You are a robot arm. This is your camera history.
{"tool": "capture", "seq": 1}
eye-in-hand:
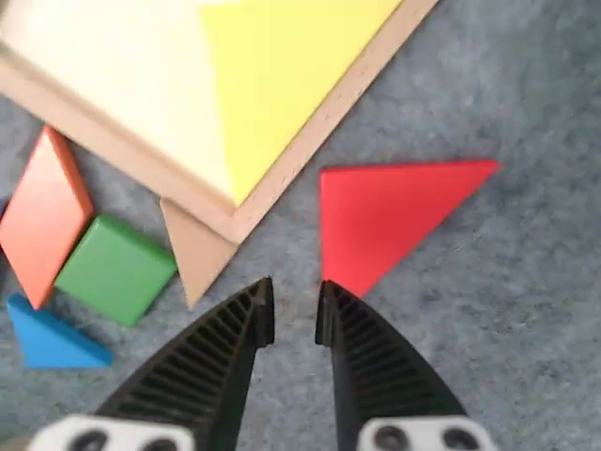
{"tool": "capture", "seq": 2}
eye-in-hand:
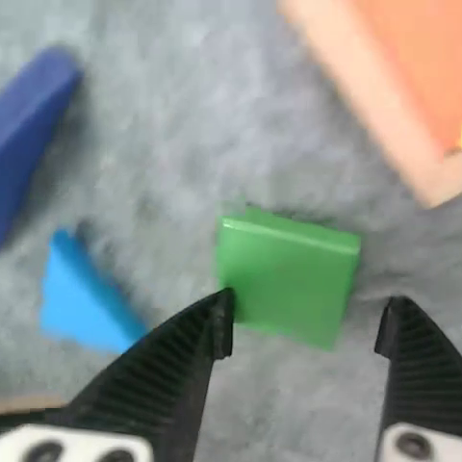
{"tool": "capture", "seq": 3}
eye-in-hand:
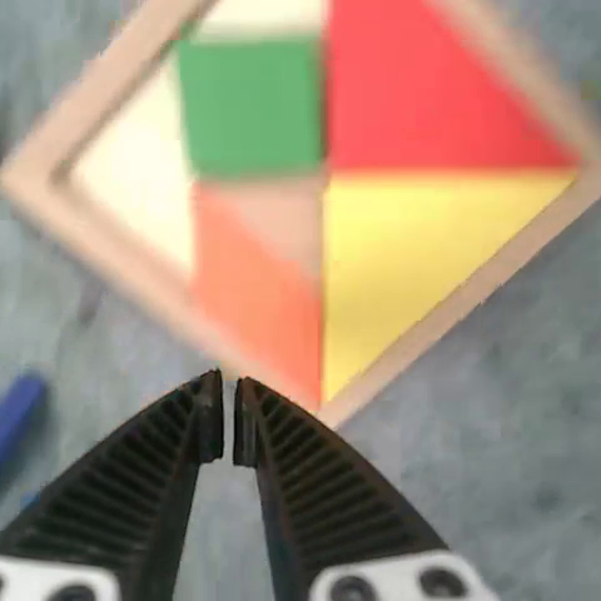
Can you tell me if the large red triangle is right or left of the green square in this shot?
Right.

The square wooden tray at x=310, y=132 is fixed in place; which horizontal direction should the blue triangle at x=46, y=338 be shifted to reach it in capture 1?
Right.

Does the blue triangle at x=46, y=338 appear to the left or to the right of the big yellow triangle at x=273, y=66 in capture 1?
Left.

